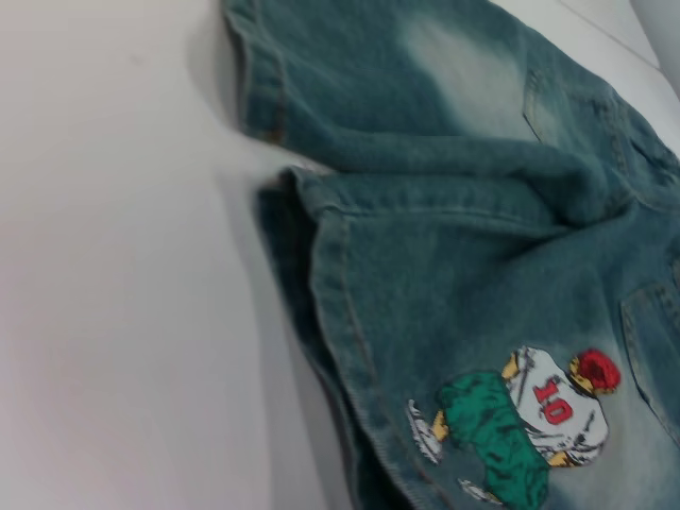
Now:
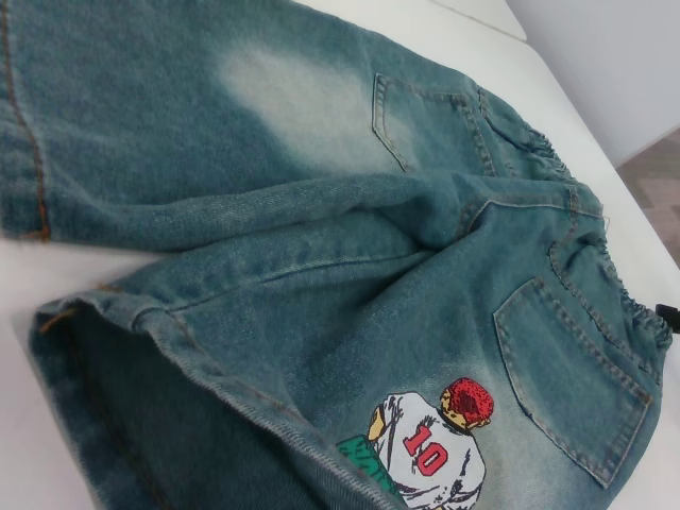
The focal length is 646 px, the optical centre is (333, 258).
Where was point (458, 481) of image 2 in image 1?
[581, 435]
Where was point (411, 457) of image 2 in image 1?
[539, 404]
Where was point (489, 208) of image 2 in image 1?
[633, 201]
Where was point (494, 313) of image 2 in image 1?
[621, 303]
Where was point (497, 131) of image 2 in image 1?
[632, 141]
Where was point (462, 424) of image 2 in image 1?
[589, 388]
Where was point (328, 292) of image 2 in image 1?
[483, 242]
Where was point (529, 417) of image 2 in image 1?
[646, 401]
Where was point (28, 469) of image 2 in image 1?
[257, 313]
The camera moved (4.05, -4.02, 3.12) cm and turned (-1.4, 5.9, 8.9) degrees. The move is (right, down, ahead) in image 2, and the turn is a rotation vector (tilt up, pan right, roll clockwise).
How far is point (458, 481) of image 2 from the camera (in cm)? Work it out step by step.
In image 1: (581, 435)
Lens distortion: small
Without the rotation = (581, 435) rotated by (1.4, -5.9, -8.9) degrees = (528, 379)
Disparity in y = 379 - 481 = -102 px
Pixels from centre = 379 - 258 = 121 px
Depth = (focal length * move down - pixels from centre * move ahead) / disparity = (646 * (-4.02) - 121 * 3.12) / (-102) = (-2596.92 - 377.52) / (-102) = -2974.44 / (-102) = 29.2 cm
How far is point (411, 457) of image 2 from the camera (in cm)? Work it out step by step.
In image 1: (539, 404)
Lens distortion: small
Without the rotation = (539, 404) rotated by (1.4, -5.9, -8.9) degrees = (485, 356)
Disparity in y = 356 - 457 = -101 px
Pixels from centre = 356 - 258 = 98 px
Depth = (focal length * move down - pixels from centre * move ahead) / disparity = (646 * (-4.02) - 98 * 3.12) / (-101) = (-2596.92 - 305.76) / (-101) = -2902.68 / (-101) = 28.7 cm
